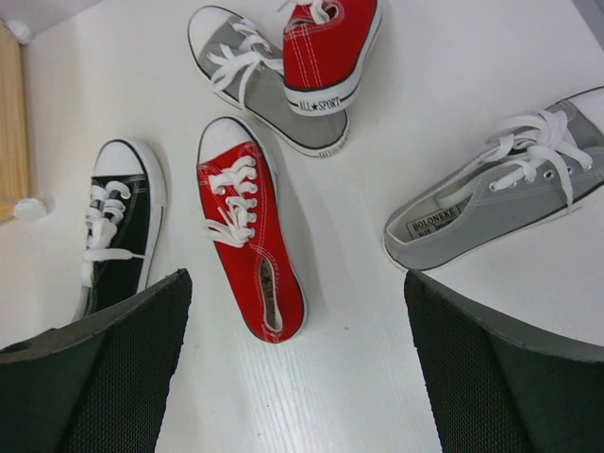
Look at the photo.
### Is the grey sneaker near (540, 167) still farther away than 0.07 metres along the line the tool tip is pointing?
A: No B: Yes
B: Yes

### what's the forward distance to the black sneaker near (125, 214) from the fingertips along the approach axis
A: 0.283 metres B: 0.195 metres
B: 0.195 metres

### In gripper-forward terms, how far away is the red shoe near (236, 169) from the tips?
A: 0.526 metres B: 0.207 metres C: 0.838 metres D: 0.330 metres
B: 0.207 metres

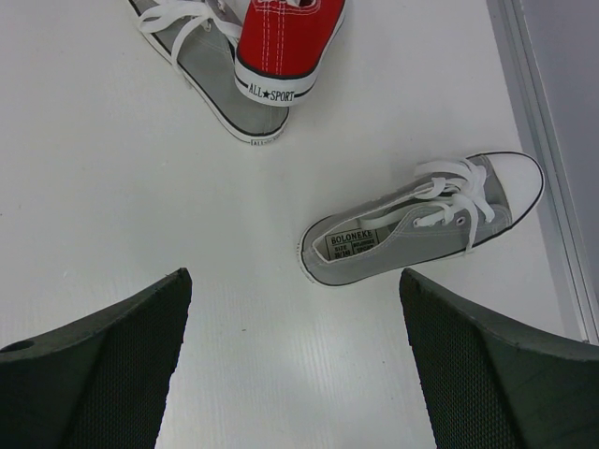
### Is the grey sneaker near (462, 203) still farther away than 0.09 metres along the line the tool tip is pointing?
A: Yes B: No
A: Yes

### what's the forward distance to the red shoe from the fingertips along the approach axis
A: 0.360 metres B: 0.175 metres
B: 0.175 metres

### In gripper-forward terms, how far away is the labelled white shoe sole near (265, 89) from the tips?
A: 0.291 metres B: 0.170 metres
B: 0.170 metres

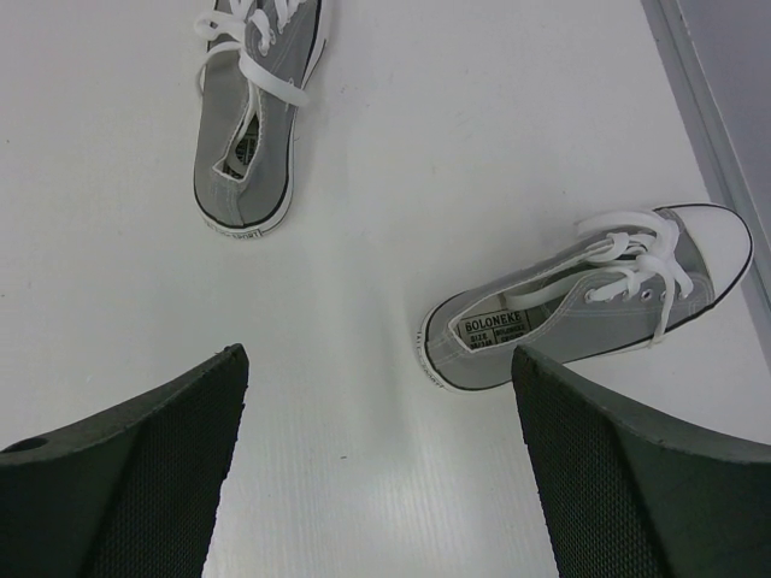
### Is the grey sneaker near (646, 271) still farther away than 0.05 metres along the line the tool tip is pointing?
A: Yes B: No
A: Yes

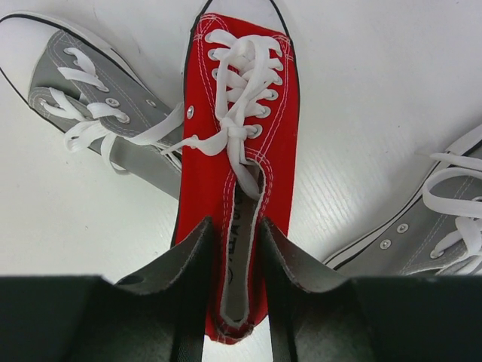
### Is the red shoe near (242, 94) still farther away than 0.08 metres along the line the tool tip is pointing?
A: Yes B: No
B: No

